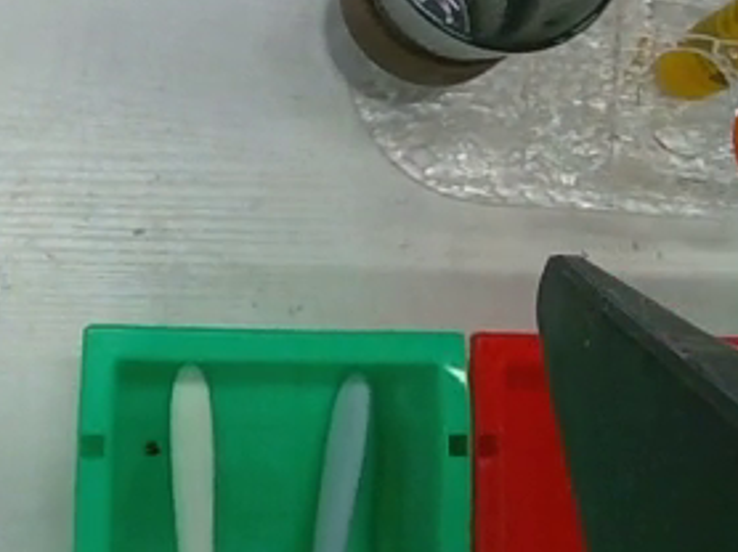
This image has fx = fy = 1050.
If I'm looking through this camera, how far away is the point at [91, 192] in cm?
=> The point at [91, 192] is at a depth of 38.7 centimetres.
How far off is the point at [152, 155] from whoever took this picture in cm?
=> Relative to the camera, the point at [152, 155] sits at a depth of 39.4 centimetres.
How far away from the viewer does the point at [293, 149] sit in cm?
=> The camera is separated from the point at [293, 149] by 40.8 centimetres.
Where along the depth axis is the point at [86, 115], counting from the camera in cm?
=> From the viewpoint of this photo, the point at [86, 115] is 38.8 centimetres away.
